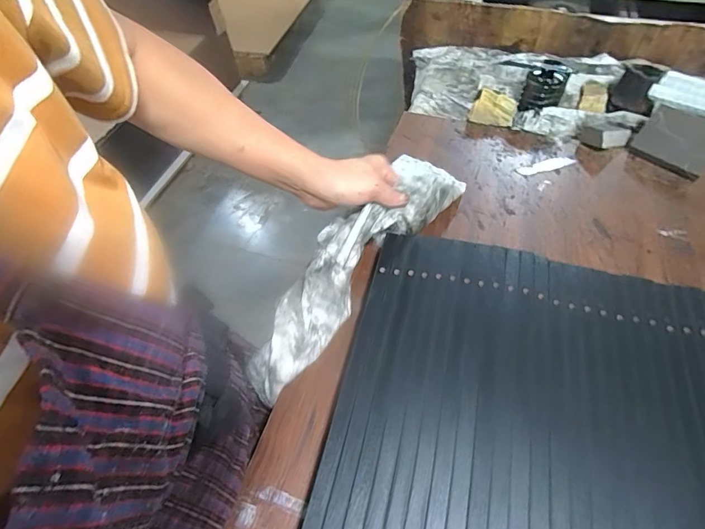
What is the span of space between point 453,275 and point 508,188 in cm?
21.5

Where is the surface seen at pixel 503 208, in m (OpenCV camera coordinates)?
(0.210, -0.078, 0.583)

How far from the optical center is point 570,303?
0.438 meters

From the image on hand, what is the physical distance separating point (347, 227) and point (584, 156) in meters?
0.403

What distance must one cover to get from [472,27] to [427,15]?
9.2 cm

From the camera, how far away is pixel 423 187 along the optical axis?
491 millimetres

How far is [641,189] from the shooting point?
1.948 feet

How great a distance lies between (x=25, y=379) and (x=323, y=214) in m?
1.709

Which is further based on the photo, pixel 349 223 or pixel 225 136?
pixel 349 223

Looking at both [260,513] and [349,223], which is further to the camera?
[349,223]

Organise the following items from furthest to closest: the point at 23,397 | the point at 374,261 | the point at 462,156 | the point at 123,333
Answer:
1. the point at 462,156
2. the point at 374,261
3. the point at 123,333
4. the point at 23,397

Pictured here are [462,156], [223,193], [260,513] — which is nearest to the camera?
[260,513]

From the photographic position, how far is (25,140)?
0.579ft

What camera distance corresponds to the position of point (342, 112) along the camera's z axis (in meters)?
2.393

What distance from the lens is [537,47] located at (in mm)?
798

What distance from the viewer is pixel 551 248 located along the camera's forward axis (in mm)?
539

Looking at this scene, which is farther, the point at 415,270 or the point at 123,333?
the point at 415,270

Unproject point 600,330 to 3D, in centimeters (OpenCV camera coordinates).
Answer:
(25.0, 6.7, 42.2)

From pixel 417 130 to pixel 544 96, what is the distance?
213 millimetres

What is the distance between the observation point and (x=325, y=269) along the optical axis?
1.484 ft

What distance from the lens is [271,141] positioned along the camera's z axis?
0.423 meters

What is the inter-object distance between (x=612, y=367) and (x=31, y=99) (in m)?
0.482

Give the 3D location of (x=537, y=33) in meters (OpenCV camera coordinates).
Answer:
(0.341, -0.425, 0.773)
